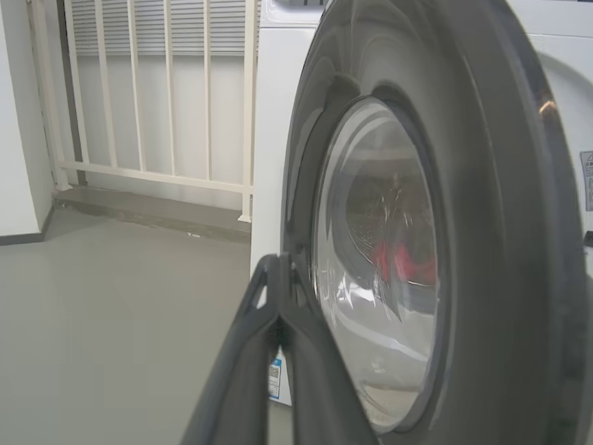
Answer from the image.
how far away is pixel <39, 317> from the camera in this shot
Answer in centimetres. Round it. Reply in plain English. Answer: In camera coordinates, pixel <39, 317> has a depth of 92 cm.
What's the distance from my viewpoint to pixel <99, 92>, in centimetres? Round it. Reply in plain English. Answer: The depth of pixel <99, 92> is 156 cm.
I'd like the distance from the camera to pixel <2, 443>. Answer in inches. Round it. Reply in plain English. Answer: Pixel <2, 443> appears at a camera distance of 22 in.
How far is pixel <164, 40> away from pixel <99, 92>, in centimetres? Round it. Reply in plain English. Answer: The straight-line distance between pixel <164, 40> and pixel <99, 92> is 46 cm.
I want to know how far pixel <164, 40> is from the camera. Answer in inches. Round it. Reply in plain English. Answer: Looking through the camera, pixel <164, 40> is about 54 in away.
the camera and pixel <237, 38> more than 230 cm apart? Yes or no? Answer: no
